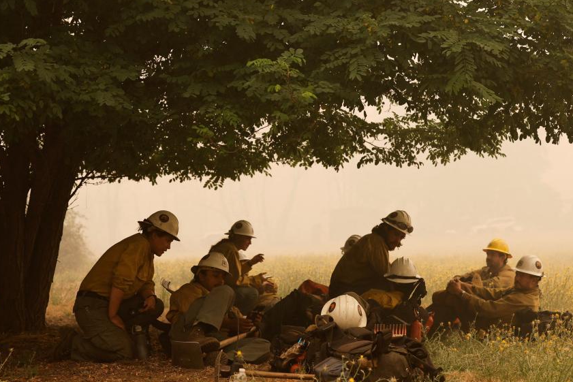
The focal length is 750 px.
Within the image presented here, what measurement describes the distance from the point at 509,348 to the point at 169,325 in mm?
3913

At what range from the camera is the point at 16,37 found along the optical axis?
330 inches

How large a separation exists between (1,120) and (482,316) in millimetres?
6324

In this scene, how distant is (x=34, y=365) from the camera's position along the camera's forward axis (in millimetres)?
8492

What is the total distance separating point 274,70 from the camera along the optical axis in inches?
283

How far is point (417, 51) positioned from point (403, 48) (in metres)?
0.21

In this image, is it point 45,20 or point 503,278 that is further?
point 503,278

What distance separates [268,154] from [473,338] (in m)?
5.21

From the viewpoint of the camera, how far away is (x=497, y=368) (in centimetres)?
725

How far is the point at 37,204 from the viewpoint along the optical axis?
10602 millimetres

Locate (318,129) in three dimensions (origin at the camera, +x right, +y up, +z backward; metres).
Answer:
(0.39, 0.76, -9.13)

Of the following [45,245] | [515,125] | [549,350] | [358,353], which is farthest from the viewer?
[45,245]

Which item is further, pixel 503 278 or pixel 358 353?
pixel 503 278

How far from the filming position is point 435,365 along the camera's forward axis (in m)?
7.36

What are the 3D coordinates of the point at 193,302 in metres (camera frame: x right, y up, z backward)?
(-1.05, -1.26, -8.40)

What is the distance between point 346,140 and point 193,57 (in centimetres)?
389

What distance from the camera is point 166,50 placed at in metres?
9.16

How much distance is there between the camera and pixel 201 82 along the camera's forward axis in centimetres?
802

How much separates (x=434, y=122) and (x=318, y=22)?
19.1 ft

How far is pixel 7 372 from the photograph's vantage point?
7.98 m

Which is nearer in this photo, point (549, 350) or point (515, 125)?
point (549, 350)

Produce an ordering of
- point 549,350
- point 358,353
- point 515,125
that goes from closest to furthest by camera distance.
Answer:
point 358,353, point 549,350, point 515,125

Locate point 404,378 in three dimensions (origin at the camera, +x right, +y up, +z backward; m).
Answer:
(1.04, -1.65, -6.54)
